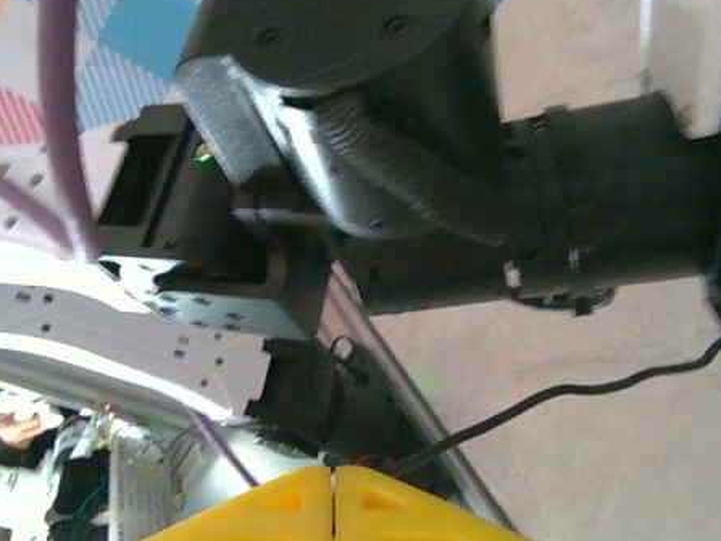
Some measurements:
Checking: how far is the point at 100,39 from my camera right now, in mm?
Maybe 627 mm.
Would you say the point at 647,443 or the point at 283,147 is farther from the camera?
The point at 647,443 is further away.
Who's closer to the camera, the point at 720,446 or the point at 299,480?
I'd say the point at 299,480.
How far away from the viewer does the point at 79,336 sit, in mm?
389 mm or so.
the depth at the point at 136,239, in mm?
That's 201 mm.
